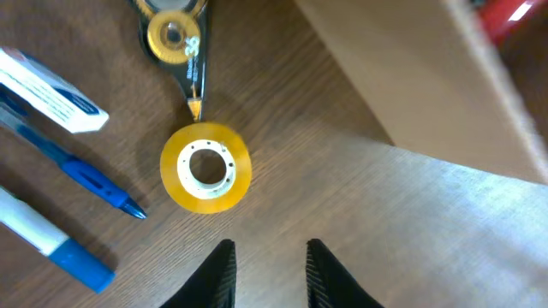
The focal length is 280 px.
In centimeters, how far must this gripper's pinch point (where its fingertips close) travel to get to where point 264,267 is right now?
12.0

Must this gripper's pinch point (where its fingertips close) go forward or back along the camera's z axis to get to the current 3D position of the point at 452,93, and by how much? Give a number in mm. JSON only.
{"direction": "forward", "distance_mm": 21}

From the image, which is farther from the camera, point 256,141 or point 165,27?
point 256,141

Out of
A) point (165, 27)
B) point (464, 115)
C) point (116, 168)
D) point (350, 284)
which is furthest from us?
point (116, 168)

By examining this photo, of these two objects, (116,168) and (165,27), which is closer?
(165,27)

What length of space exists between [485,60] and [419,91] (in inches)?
1.63

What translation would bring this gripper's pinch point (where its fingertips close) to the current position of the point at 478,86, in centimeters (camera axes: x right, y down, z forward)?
(7.7, -5.9, 0.7)

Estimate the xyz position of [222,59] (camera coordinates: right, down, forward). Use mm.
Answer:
(-33, -60, 174)

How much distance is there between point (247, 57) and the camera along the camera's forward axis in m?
0.176

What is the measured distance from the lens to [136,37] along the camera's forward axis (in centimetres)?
16.5

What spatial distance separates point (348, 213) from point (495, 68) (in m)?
0.136

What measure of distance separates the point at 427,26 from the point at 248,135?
0.117m

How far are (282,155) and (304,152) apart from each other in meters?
0.016

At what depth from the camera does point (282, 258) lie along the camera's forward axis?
206 mm

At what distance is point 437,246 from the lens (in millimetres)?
225

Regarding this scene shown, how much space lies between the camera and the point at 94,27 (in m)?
0.161

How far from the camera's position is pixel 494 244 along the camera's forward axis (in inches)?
9.16

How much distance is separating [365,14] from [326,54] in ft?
0.179

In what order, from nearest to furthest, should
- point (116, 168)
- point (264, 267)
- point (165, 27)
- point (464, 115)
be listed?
point (464, 115)
point (165, 27)
point (116, 168)
point (264, 267)

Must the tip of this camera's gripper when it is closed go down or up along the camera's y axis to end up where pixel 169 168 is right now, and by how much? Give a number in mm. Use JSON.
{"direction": "up", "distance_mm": 25}

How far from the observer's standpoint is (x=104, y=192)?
0.168 meters

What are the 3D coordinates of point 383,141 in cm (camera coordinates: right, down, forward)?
(7.9, -1.0, 20.1)

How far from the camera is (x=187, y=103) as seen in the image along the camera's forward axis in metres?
0.176

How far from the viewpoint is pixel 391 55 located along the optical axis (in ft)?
0.435

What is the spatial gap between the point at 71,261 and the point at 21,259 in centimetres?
4.0

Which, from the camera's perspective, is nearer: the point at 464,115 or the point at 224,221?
the point at 464,115

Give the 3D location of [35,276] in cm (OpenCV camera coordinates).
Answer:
(-15.8, 8.1, 18.2)
